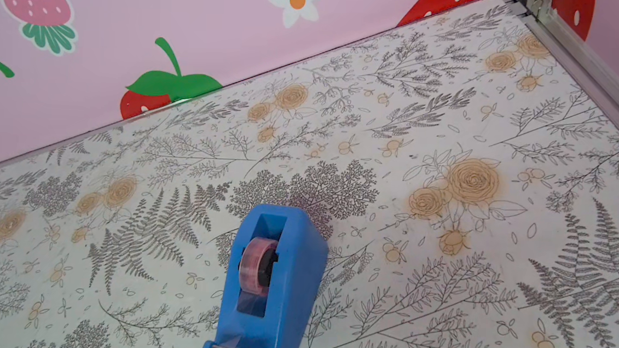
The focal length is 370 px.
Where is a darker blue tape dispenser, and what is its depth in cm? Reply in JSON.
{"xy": [279, 252], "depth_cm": 25.4}
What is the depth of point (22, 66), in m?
0.454
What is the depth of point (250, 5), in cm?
43.3
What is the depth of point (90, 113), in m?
0.510
